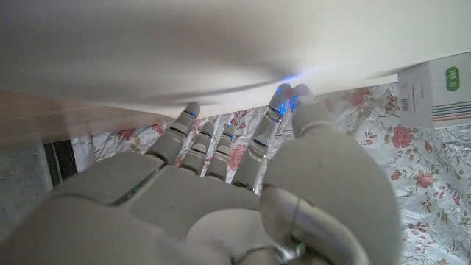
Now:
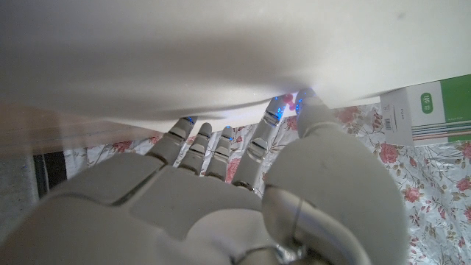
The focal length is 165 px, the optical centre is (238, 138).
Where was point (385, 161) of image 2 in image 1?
[398, 146]
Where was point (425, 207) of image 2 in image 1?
[438, 193]
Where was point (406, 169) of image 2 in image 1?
[420, 154]
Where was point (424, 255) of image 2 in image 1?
[433, 240]
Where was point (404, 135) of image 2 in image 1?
[422, 117]
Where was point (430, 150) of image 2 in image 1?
[449, 134]
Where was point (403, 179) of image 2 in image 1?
[416, 165]
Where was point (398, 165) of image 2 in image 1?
[411, 150]
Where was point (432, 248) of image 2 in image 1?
[442, 234]
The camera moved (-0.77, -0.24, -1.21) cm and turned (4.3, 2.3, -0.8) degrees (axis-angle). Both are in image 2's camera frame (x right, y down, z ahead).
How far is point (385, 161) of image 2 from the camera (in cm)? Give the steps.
In image 1: (398, 146)
Lens distortion: small
Corrected for the turn = (398, 146) rotated by (-4.3, -2.3, 0.8) degrees = (386, 160)
Parallax in x = 386 - 385 = 1 px, too small to triangulate
Depth ≈ 61.4 cm
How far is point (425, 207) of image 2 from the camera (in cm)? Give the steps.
In image 1: (438, 193)
Lens distortion: small, but non-square pixels can throw off triangulation
Depth ≈ 63.4 cm
